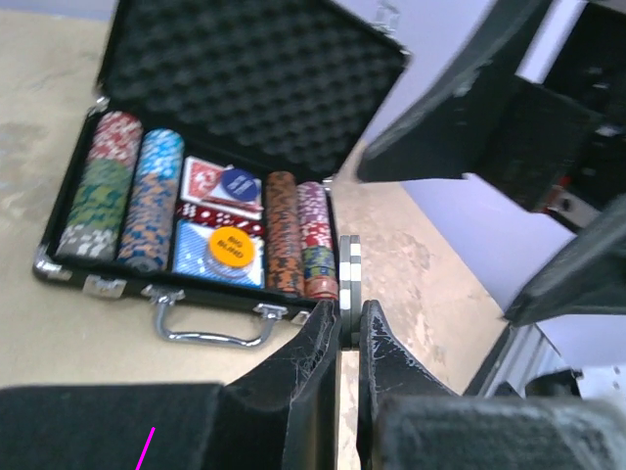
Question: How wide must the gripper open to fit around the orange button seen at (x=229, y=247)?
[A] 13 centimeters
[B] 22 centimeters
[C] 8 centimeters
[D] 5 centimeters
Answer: D

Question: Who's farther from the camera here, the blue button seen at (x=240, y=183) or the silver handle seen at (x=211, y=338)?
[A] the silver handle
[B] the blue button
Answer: B

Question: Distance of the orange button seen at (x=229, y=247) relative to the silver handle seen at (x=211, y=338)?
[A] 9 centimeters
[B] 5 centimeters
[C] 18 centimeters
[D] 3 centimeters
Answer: A

